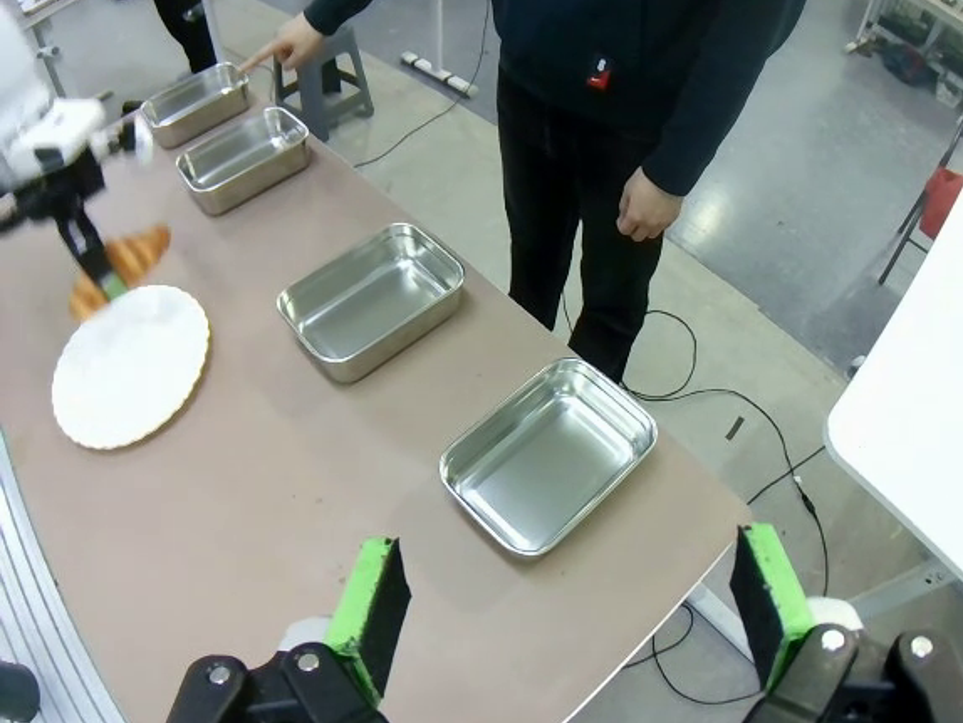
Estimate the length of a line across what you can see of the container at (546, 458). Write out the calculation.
Actual size ≈ 18.2 cm
Edge pixels: (478, 522), (614, 385)
Size in pixels = √((614 − 478)² + (522 − 385)²) = 193 px
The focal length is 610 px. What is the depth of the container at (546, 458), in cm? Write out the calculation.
Depth = focal length × actual size ÷ size in pixels = 610 × 18.2 ÷ 193 = 57.5 cm
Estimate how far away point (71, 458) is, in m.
0.538
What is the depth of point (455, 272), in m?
0.656
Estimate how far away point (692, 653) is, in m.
1.328
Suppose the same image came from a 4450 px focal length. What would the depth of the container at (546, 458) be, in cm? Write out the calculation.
Depth = focal length × actual size ÷ size in pixels = 4450 × 18.2 ÷ 193 = 419.6 cm
